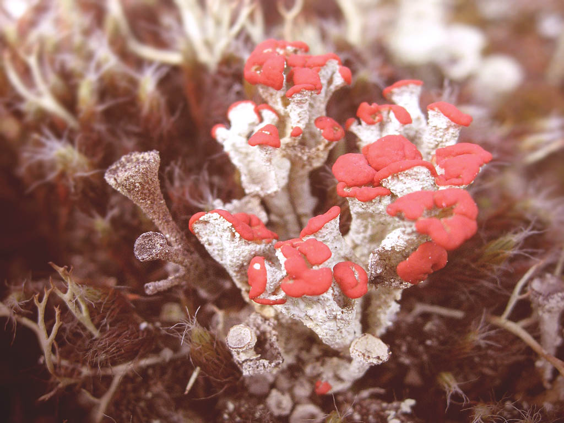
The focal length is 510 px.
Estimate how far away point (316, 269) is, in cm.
3.6
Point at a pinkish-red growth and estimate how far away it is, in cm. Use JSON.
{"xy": [437, 225], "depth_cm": 3.3}
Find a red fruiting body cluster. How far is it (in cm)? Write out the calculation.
Position in the image: (417, 203)
Opposite edges: (383, 93), (445, 262)
Span in the image = √((445 - 383)² + (262 - 93)²) = 180 px
True span ≈ 1.3 cm
Distance from the camera = focal length · true span / span in the image = 510 · 1.3 / 180 = 3.7 cm
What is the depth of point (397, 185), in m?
0.04
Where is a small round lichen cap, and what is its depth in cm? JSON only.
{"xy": [369, 350], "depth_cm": 4.1}
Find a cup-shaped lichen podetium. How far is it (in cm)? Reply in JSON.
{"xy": [146, 191], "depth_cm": 4.2}
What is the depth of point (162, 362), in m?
0.05
